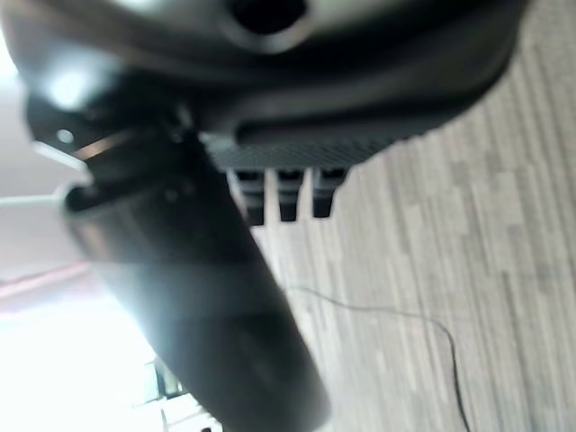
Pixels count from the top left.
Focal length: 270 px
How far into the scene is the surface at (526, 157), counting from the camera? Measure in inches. Roughly 23.0 inches.
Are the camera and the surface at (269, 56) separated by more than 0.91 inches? Yes.
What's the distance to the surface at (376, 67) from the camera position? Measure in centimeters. I'd say 5.2 centimeters.
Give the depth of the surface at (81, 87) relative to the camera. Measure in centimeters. Close to 5.3 centimeters.
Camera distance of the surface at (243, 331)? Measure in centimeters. 6.7 centimeters from the camera.
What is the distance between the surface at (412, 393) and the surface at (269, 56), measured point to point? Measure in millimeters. About 1247 millimeters, straight-line.
